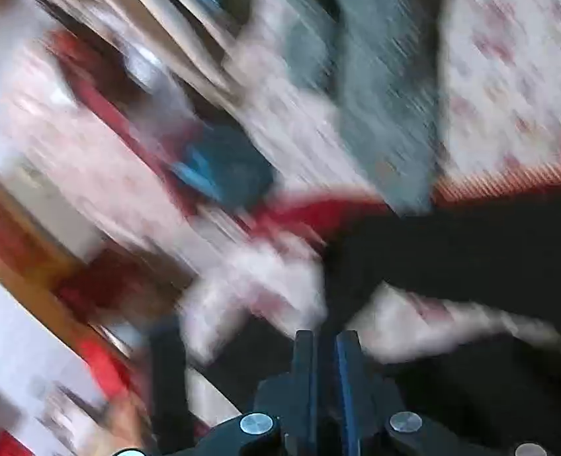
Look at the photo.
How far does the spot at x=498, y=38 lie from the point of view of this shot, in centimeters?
34.7 centimeters
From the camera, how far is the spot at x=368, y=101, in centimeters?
48.8 centimeters
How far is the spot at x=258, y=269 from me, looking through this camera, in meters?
0.698 meters
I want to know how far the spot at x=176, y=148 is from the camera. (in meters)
1.030 meters
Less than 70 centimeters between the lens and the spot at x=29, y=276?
no
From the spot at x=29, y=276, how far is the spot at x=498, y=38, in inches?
81.2 inches
